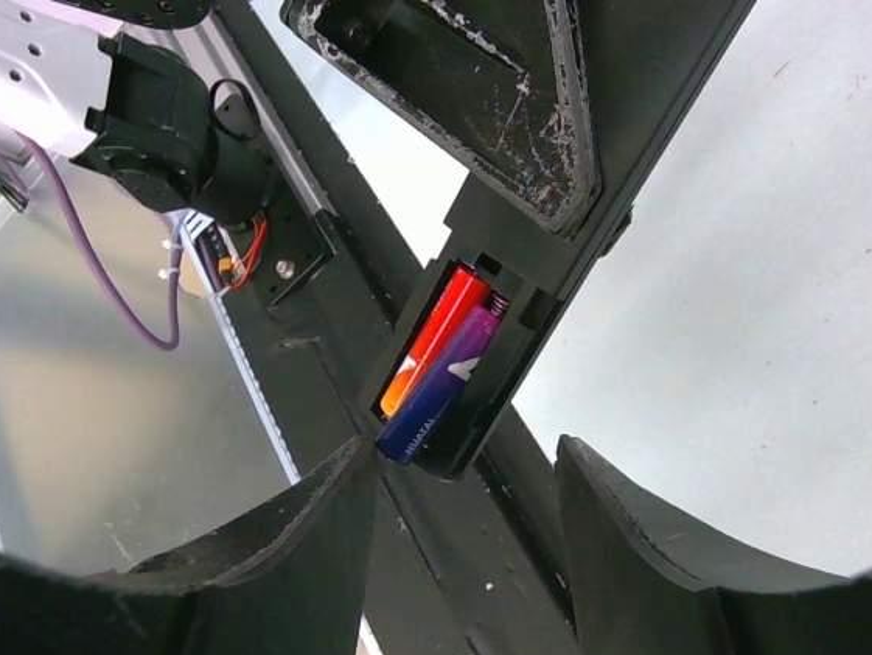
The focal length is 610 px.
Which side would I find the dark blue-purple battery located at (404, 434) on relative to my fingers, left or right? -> left
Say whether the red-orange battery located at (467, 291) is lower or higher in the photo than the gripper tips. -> higher
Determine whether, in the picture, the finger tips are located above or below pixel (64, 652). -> above
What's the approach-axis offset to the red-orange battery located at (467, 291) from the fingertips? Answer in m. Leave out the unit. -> 0.025
